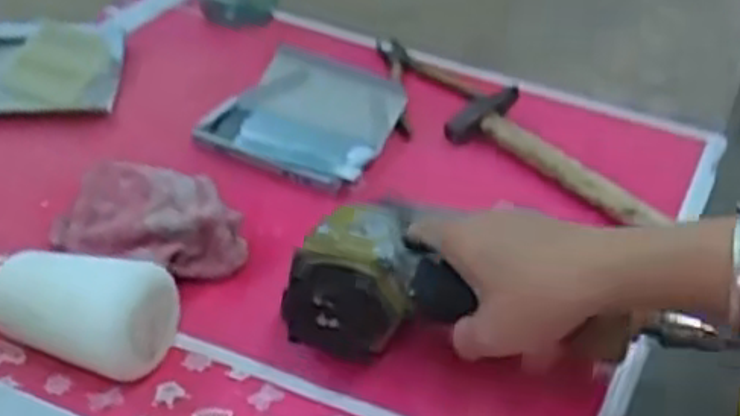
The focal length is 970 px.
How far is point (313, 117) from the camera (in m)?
0.744
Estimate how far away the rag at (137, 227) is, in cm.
63.3
